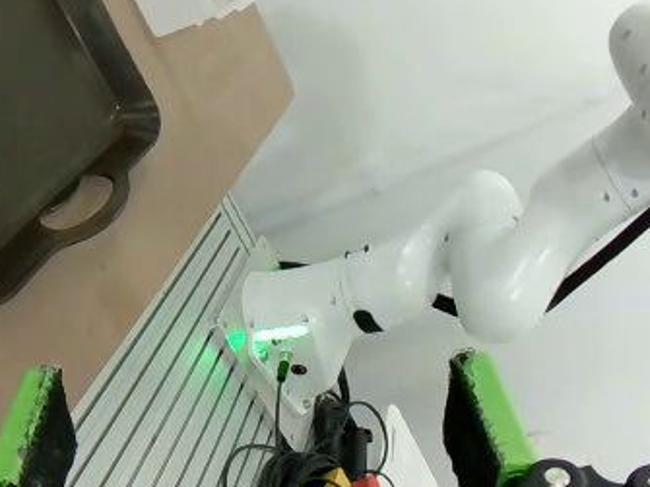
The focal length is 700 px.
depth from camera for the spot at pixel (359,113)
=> roughly 171.6 centimetres
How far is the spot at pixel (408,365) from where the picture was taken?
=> roughly 190.4 centimetres
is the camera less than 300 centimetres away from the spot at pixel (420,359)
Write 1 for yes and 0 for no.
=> 1
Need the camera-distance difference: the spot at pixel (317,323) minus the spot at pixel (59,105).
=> roughly 45.6 centimetres
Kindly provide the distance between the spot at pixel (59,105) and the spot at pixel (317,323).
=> roughly 53.5 centimetres
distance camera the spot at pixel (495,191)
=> roughly 86.2 centimetres
